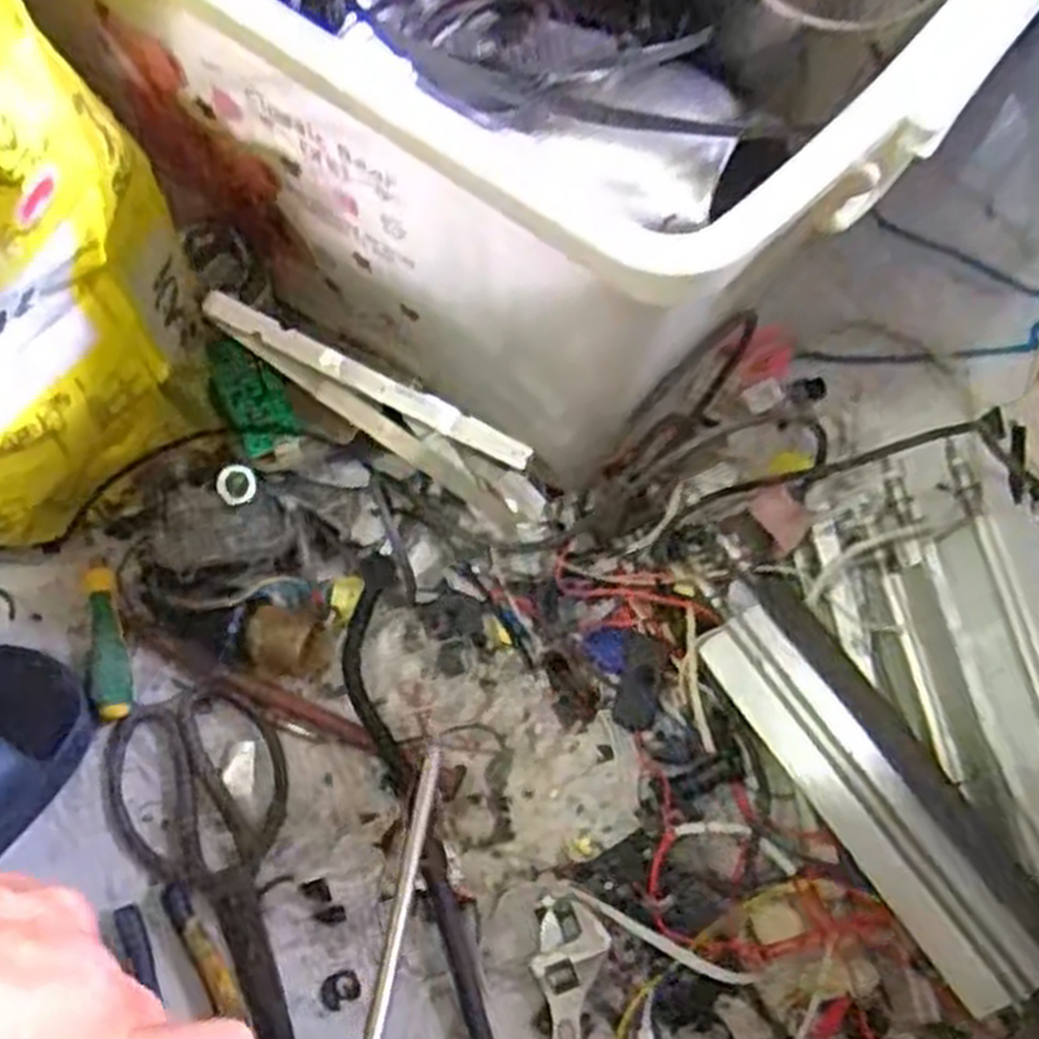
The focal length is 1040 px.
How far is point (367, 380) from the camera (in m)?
0.61
